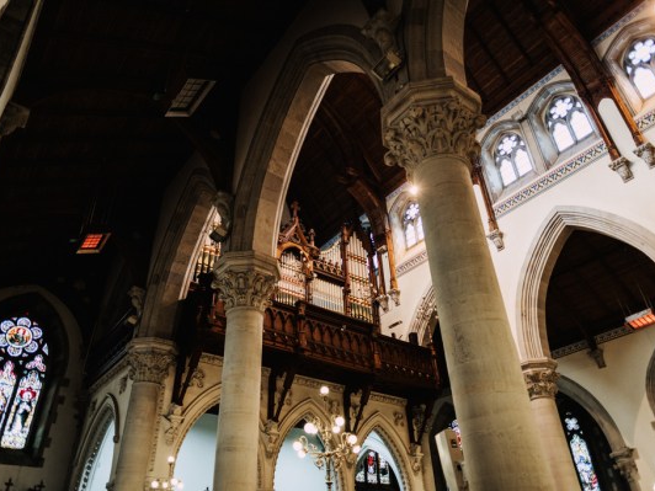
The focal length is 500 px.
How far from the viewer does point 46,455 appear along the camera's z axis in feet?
39.2

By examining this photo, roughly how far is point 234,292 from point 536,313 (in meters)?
7.66

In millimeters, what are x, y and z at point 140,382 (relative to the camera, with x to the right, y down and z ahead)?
(-3679, 2694, 9781)

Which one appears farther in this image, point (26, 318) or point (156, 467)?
point (26, 318)

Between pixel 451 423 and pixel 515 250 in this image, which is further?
pixel 451 423

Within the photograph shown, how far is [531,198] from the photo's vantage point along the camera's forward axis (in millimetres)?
12450

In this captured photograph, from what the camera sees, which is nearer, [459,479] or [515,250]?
[459,479]

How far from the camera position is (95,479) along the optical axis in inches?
451

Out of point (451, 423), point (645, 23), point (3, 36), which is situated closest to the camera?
point (3, 36)

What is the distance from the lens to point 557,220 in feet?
38.5

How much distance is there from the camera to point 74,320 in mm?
14118

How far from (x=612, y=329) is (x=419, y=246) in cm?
623

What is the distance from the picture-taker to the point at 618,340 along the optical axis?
1481 centimetres

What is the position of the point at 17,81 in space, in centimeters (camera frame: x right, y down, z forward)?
(-423, -224, 675)

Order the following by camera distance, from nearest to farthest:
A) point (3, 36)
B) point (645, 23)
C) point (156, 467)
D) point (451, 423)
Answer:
point (3, 36), point (156, 467), point (645, 23), point (451, 423)

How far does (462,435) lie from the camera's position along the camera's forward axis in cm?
368

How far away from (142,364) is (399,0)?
8128 millimetres

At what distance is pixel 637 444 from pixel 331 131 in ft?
40.4

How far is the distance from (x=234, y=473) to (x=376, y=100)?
451 inches

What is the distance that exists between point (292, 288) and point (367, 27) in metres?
7.51

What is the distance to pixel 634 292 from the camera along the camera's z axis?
14.5 meters

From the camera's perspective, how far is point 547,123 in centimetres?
1304

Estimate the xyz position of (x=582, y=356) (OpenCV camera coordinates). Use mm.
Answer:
(7832, 3399, 15460)
